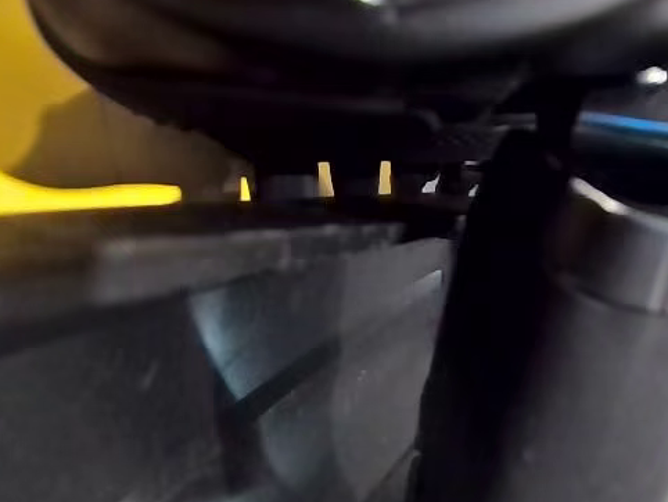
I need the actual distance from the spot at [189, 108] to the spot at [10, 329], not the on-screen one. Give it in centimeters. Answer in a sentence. In the real scene, the spot at [189, 108] and the spot at [10, 329] are separated by 3.7 cm, point to point.
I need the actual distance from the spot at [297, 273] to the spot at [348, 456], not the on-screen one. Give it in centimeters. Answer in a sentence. In the real scene, the spot at [297, 273] and the spot at [348, 456] are separated by 4.3 cm, point to point.
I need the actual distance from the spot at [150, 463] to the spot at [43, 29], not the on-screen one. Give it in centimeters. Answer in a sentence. In the real scene, the spot at [150, 463] and the spot at [43, 29] are separated by 5.8 cm, point to point.
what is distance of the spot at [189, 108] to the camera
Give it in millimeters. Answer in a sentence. The distance between the lens and the spot at [189, 108] is 63 mm.
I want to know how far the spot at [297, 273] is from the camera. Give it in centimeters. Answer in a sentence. The estimated depth of the spot at [297, 273] from the camera is 6.1 cm.
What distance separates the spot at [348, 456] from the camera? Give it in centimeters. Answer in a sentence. Looking through the camera, the spot at [348, 456] is about 8.0 cm away.
